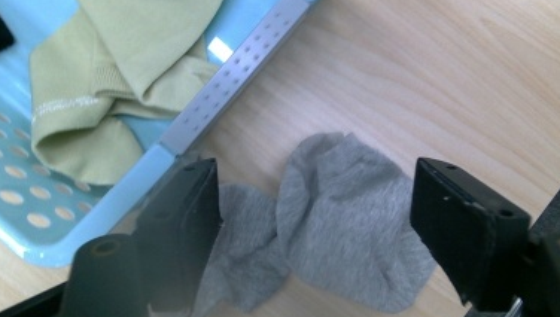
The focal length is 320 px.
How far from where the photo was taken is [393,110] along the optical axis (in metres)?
0.208

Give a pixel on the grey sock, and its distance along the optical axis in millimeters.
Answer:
[344, 228], 190 millimeters

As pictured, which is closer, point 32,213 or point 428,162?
point 428,162

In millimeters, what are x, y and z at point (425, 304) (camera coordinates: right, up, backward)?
(94, -94, -205)

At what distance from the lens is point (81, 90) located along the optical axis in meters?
0.186

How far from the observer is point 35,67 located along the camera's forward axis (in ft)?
0.621

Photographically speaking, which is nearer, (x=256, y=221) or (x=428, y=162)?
(x=428, y=162)

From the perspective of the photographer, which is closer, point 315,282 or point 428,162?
point 428,162

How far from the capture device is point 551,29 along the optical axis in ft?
0.684

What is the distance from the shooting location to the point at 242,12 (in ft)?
0.680

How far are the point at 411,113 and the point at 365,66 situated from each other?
43mm

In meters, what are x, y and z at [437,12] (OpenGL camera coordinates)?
(0.103, 0.096, -0.209)

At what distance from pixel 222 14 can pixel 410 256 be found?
0.192 metres

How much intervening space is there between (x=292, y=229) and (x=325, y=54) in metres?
0.113

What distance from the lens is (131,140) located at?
0.195 m

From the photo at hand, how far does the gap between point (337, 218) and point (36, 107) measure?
17.3 cm

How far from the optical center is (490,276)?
0.068 meters

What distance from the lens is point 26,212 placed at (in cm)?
13.5
